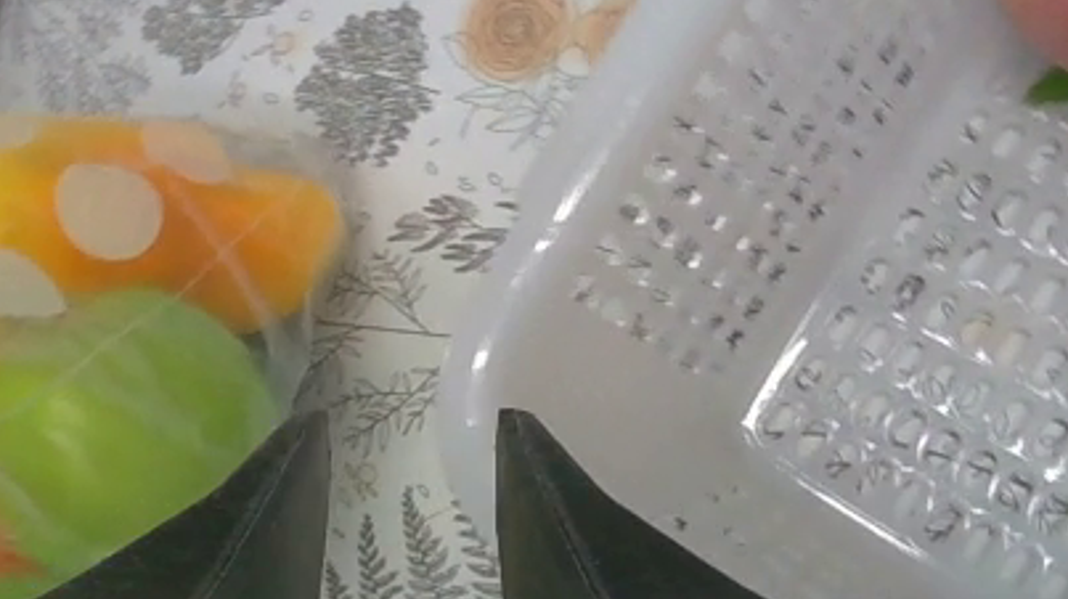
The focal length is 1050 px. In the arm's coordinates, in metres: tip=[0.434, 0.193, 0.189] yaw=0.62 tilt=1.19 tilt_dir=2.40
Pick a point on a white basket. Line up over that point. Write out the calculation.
White basket: at (833, 303)
Going straight down, the gripper lands at: (693, 509)
Error right in the picture: about 0.042 m
Error up in the picture: about 0.054 m
Picture right, in the arm's axes = (cos(yaw), sin(yaw)) = (cos(0.62), sin(0.62)) = (0.814, 0.581)
Picture up, in the arm's axes = (-sin(yaw), cos(yaw)) = (-0.581, 0.814)
Move = error right * picture right + error up * picture up = 0.042 * (0.814, 0.581) + 0.054 * (-0.581, 0.814) = (0.003, 0.068) m
New position = tip + move = (0.434, 0.193) + (0.003, 0.068) = (0.437, 0.261) m
Distance to move = sqrt(0.003^2 + 0.068^2) = 0.068 m
Lined up to begin with (within 0.02 m)? 0.068 >= 0.02, so no
